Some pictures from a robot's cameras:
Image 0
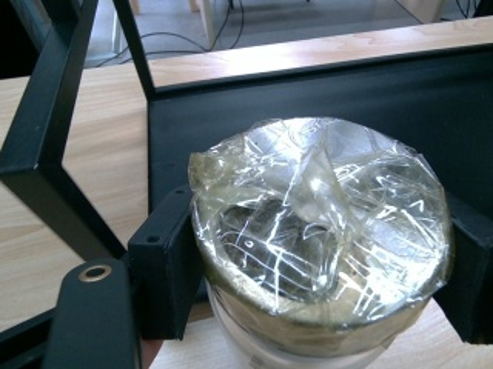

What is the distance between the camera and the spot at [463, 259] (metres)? 0.072 metres
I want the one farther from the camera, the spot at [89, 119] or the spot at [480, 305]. the spot at [89, 119]
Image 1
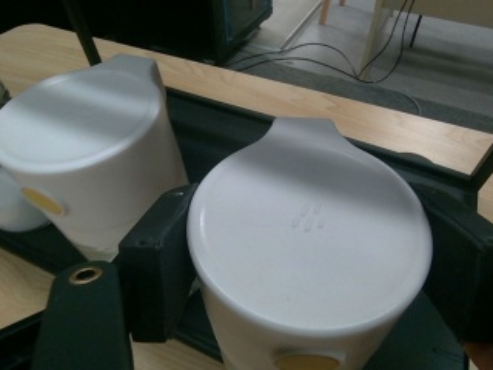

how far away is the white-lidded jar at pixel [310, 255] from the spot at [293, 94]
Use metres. 0.322 metres
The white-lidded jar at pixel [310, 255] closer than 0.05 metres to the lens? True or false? false
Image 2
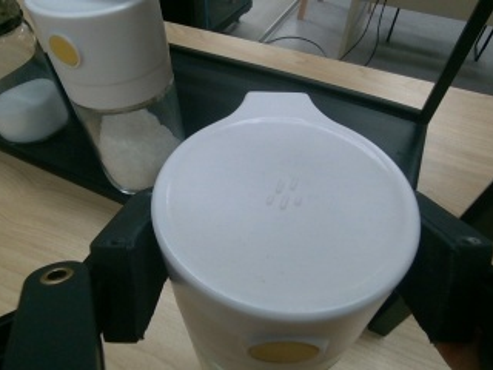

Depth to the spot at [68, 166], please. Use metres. 0.253 metres
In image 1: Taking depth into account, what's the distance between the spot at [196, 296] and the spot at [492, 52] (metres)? 2.106 metres
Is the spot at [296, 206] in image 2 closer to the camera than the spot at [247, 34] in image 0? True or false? true
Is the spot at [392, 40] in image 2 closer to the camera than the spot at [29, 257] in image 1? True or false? false
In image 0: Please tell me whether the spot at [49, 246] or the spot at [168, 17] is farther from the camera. the spot at [168, 17]
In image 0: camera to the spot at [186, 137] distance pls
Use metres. 0.272 metres
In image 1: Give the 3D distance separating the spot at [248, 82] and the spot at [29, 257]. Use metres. 0.269 metres
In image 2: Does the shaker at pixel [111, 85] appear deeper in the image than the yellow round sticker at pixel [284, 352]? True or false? true
